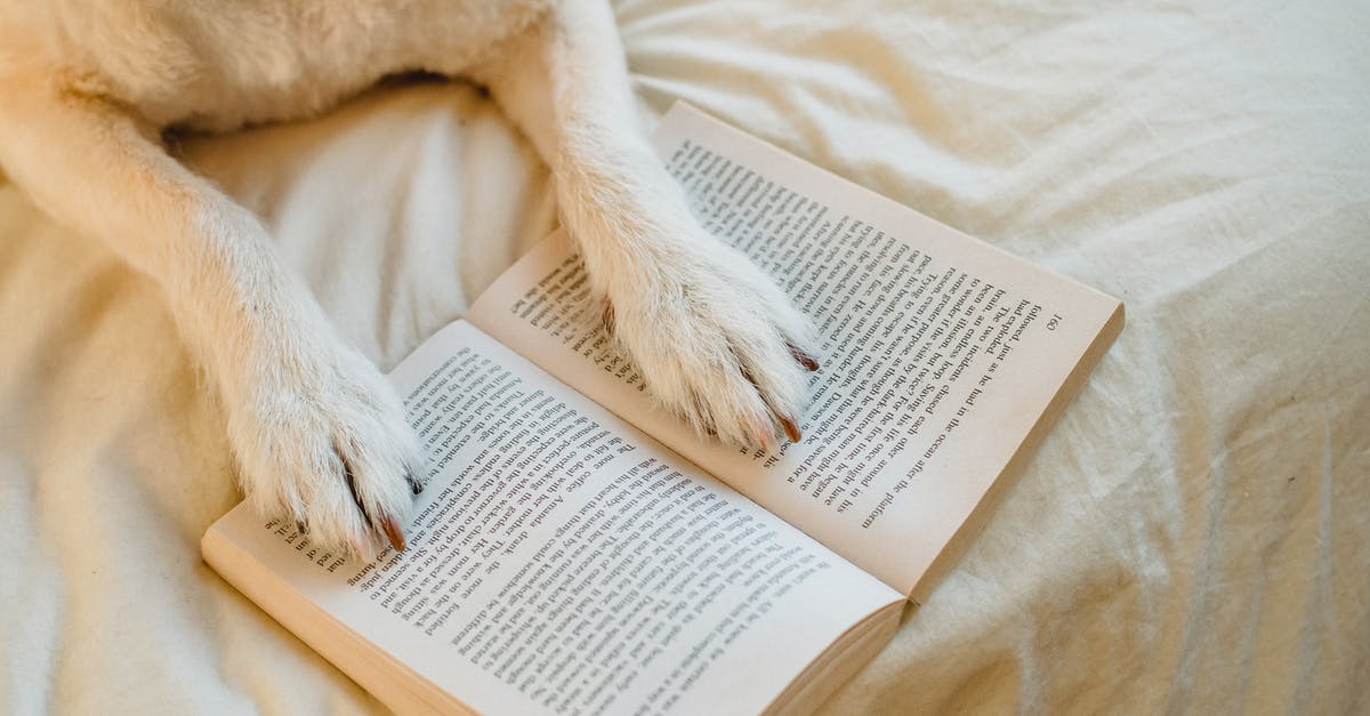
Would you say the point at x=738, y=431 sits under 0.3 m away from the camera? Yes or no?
No
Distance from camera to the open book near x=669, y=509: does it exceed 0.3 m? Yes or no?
Yes
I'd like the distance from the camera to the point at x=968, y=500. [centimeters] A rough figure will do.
50 cm
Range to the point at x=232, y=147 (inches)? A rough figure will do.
24 in
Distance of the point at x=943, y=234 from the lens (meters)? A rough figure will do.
0.56 m
